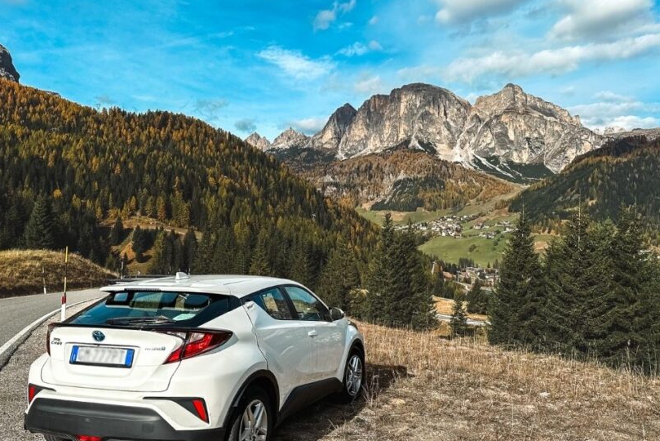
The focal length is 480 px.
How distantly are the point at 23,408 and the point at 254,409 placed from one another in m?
3.94

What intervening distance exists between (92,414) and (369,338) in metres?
10.8

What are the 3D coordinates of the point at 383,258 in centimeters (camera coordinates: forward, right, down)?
(5639, 637, 453)

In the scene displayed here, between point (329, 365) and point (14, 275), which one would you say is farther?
point (14, 275)

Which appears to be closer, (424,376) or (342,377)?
(342,377)

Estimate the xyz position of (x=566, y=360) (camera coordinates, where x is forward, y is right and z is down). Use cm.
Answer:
(1214, 610, 362)

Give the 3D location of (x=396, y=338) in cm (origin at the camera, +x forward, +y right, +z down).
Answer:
(1502, 212, 374)

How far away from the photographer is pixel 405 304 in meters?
55.4

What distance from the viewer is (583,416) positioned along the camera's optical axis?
6.92 meters

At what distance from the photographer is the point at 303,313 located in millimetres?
6485

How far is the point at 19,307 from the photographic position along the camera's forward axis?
64.1 feet

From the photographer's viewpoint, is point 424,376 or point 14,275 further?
point 14,275

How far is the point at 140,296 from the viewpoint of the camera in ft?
18.1

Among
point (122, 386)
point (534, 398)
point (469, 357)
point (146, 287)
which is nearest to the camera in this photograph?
point (122, 386)

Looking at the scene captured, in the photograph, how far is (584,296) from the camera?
38297mm

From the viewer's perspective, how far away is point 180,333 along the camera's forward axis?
448cm

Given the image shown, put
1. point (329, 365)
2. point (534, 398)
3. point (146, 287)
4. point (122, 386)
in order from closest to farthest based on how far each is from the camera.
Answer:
point (122, 386), point (146, 287), point (329, 365), point (534, 398)

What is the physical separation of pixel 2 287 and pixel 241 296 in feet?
96.3

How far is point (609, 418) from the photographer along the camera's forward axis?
6809mm

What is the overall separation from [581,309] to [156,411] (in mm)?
41018

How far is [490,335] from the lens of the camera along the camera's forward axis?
49.7 metres

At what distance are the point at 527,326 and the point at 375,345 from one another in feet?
129

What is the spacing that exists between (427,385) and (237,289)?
15.7 ft
